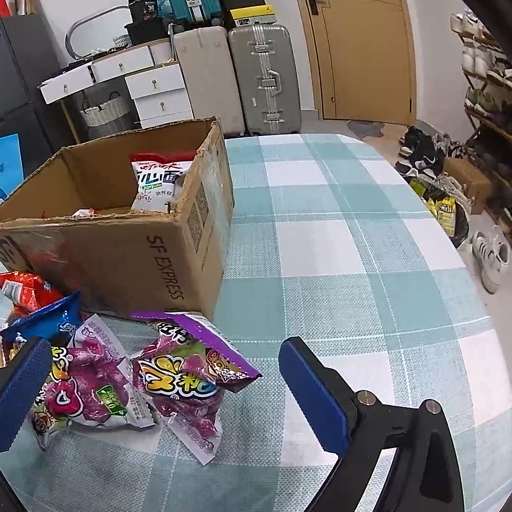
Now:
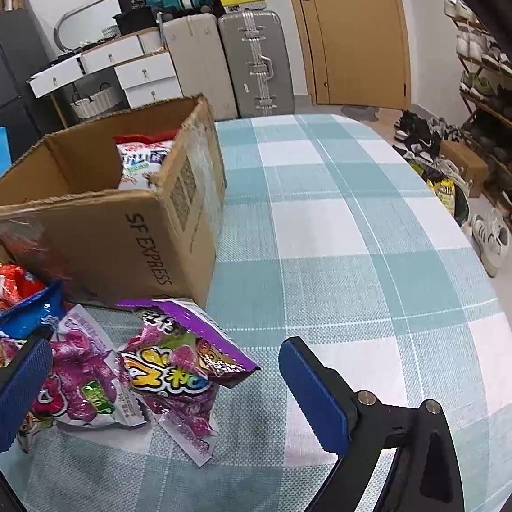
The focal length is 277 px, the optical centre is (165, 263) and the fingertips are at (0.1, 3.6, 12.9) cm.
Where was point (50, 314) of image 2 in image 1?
[68, 322]
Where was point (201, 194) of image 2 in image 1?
[213, 216]
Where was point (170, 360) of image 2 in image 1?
[182, 367]
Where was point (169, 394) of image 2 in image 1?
[181, 397]
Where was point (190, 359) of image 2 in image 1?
[200, 366]
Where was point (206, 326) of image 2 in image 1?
[216, 338]
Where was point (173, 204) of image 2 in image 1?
[189, 228]
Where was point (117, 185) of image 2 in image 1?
[132, 202]
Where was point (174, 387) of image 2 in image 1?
[185, 391]
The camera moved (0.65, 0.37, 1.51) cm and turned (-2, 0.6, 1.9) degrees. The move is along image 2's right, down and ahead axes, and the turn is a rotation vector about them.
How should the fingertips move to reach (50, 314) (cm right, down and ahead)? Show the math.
In image 1: (68, 322)
Lens distortion: too large to triangulate
Depth: about 16.1 cm
Right of the camera: about -7.2 cm
Down from the camera: about 3.2 cm
From the fingertips = (right, down, depth) - fingertips = (-7.2, 3.2, 16.1) - (0.1, 3.6, 12.9) = (-7.3, -0.4, 3.2) cm
Between the fingers? no
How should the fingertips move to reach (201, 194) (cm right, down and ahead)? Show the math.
In image 1: (213, 216)
Lens distortion: small
With the camera's turn undone = (213, 216) rotated by (2, -0.6, -1.9) degrees = (209, 205)
Shift in y = 205 - 194 = 11 px
Pixels from centre = 205 - 263 = -58 px
Depth = (focal length * move down - pixels from centre * move ahead) / shift = (277 * 0.37 - (-58) * 1.51) / 11 = (102.49 - (-87.58)) / 11 = 190.07 / 11 = 17.3 cm
Right of the camera: about 2.4 cm
Down from the camera: about -4.5 cm
From the fingertips = (right, down, depth) - fingertips = (2.4, -4.5, 17.3) - (0.1, 3.6, 12.9) = (2.3, -8.1, 4.4) cm
Between the fingers? no
